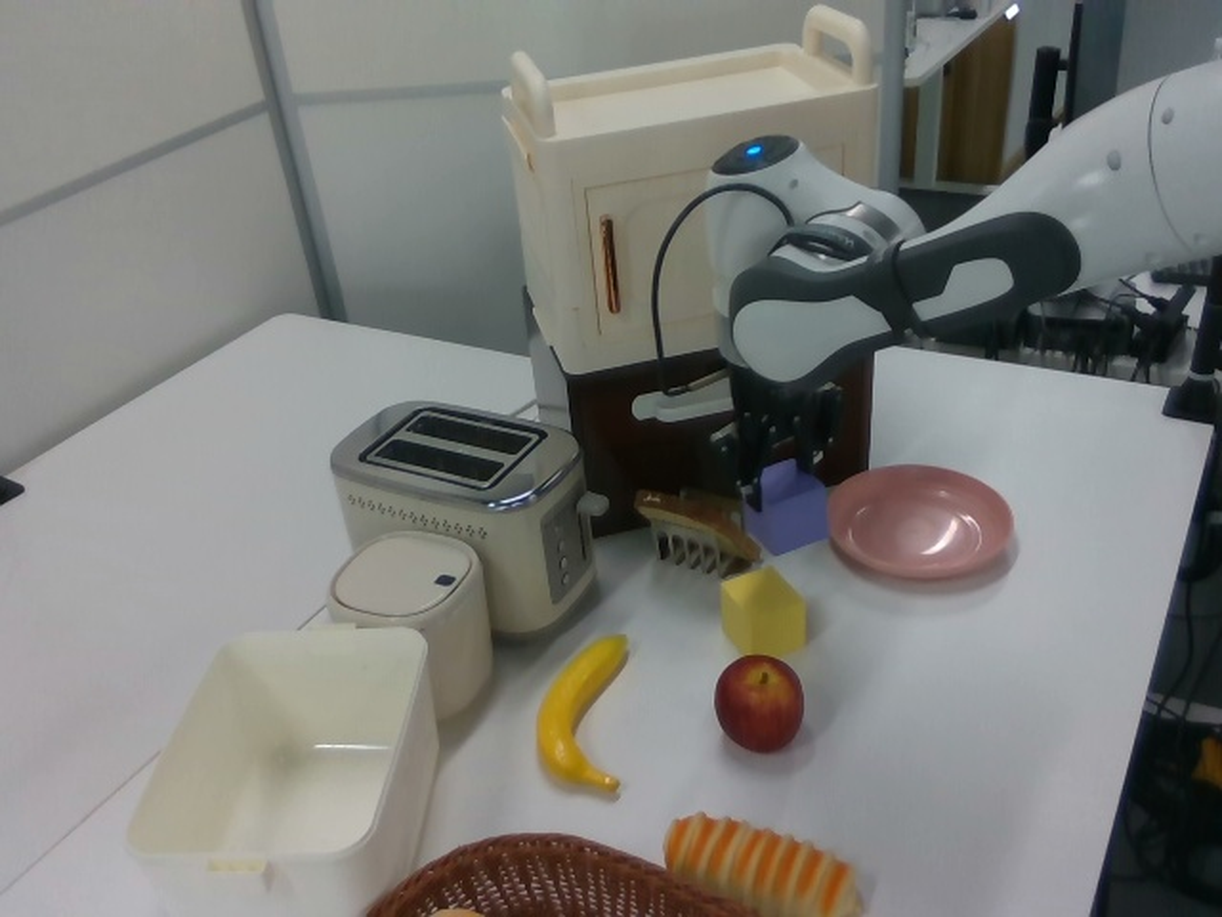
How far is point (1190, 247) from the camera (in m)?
0.674
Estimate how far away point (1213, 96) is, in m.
0.634
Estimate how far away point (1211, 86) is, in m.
0.638
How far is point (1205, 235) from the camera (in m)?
0.661
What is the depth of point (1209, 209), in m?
0.646
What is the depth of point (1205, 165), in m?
0.635
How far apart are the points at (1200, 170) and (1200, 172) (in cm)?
0.1
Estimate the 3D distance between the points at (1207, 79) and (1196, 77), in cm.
0.9
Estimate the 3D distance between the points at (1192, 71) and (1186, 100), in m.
0.028
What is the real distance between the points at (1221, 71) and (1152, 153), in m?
0.054
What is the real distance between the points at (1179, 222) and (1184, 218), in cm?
0.4
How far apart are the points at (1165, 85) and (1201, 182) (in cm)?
6.8
